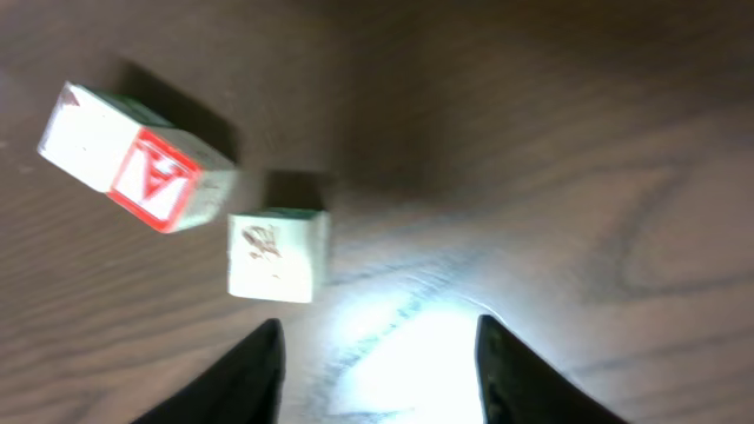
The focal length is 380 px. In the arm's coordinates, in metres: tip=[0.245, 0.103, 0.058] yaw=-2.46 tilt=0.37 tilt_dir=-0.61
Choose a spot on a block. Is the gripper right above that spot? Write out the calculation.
Block: pixel (278, 245)
Where the gripper would land: (391, 279)
Gap right in the image ≈ -0.039 m
Gap up in the image ≈ 0.019 m
Image right, in the arm's axes = (cos(yaw), sin(yaw)) = (cos(-2.46), sin(-2.46)) = (-0.777, -0.630)
Image up, in the arm's axes = (-sin(yaw), cos(yaw)) = (0.630, -0.777)
Move = gap right × image right + gap up × image up = -0.039 × (-0.777, -0.630) + 0.019 × (0.630, -0.777) = (0.042, 0.010) m
Target = tip + move = (0.245, 0.103) + (0.042, 0.010) = (0.287, 0.113) m
Distance to move = √(0.042² + 0.010²) = 0.043 m
Lined up (within 0.02 m)? 0.043 ≥ 0.02, so no
